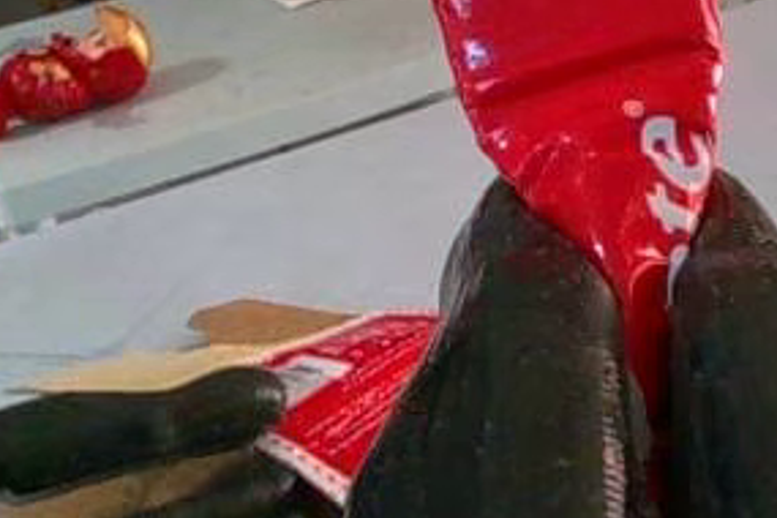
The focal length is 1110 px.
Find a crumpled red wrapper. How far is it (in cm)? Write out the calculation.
Position in the image: (571, 20)
Opposite edges: (468, 113), (723, 56)
Size in pixels = √((723 − 468)² + (113 − 56)²) = 261 px
Actual size ≈ 2.1 cm
Depth = focal length × actual size / size in pixels = 1110 × 2.1 / 261 = 8.9 cm
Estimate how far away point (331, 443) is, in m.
0.241
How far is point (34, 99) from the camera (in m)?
1.117
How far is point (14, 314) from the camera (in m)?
0.357
